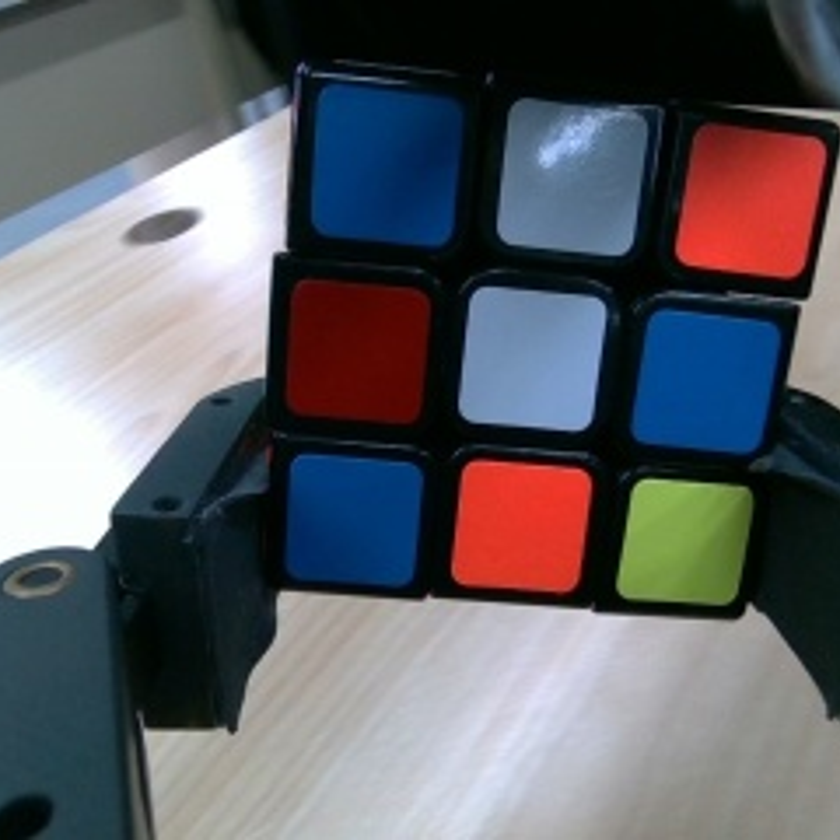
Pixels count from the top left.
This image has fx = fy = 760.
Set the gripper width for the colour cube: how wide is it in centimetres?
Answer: 5.7 cm.
